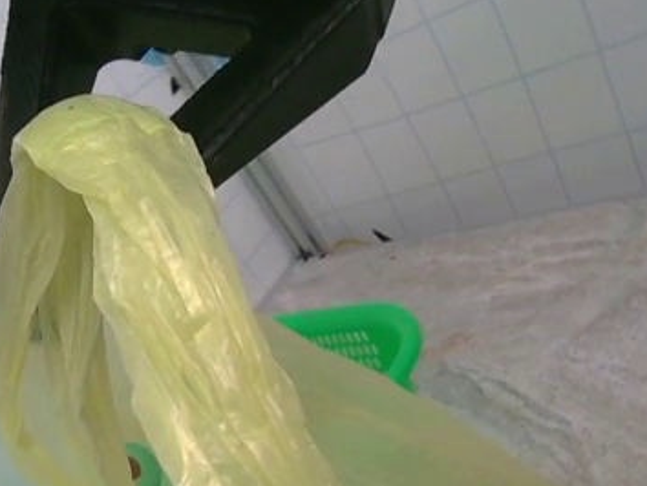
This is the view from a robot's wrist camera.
> Distance of pixel 507,340 from the lens, in millimeters? Roughly is fine. Just the number.
571
> Tell me which of pixel 582,232 and pixel 53,227 is more distant from the lens.
pixel 582,232
> How much larger is the depth of the tiles near 633,37 than that of pixel 393,342, in millimeters? Roughly is fine. Just the number.
136
